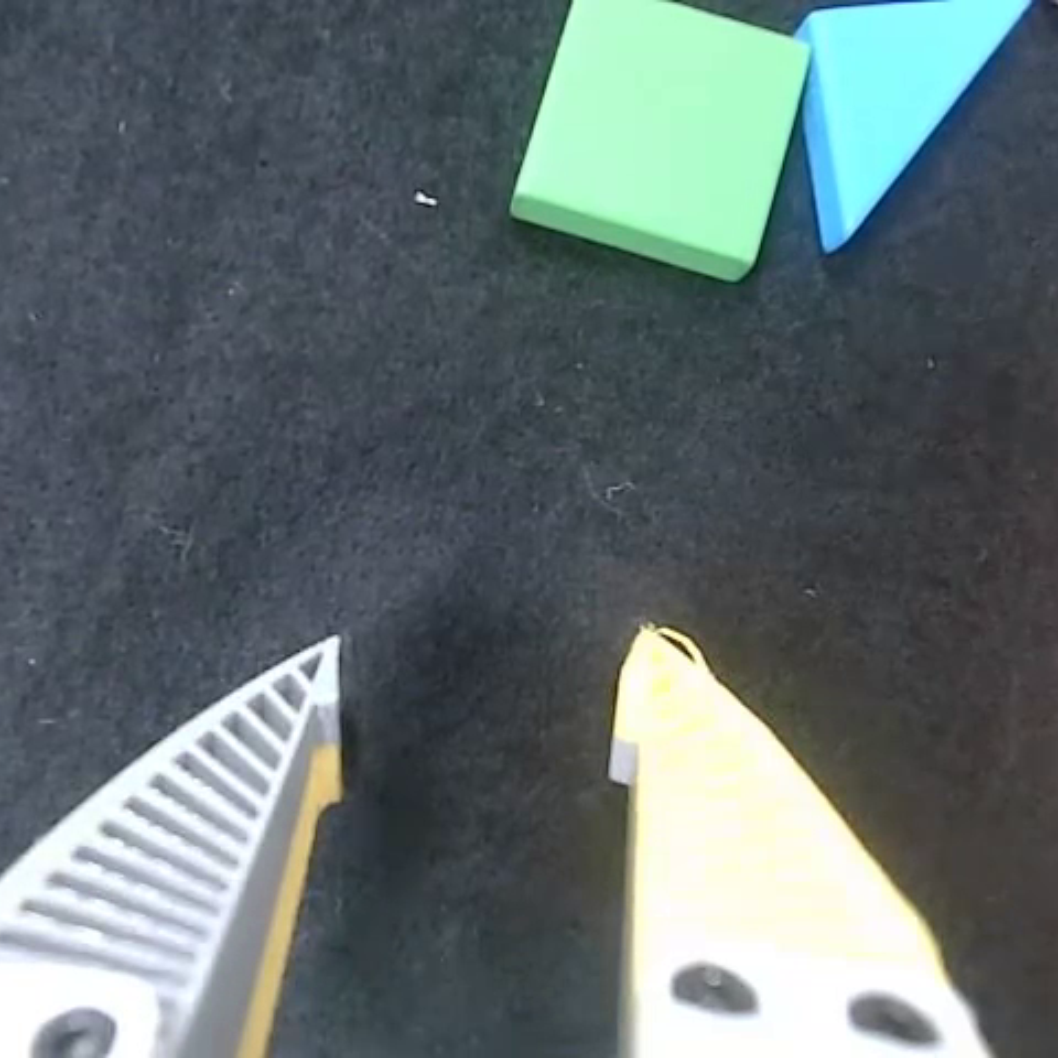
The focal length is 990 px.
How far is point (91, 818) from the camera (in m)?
0.094
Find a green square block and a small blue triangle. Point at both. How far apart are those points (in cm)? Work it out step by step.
Green square block: pixel (660, 137), depth ≈ 15.0 cm
Small blue triangle: pixel (891, 65), depth ≈ 15.4 cm
Offset across the image ≈ 3.9 cm
Depth offset = 15.4 − 15.0 = 0.4 cm
Distance = √(offset across the image² + depth offset²) = √(3.9² + 0.4²) = 3.9 cm
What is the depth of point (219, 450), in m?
0.151
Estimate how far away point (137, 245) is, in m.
0.155
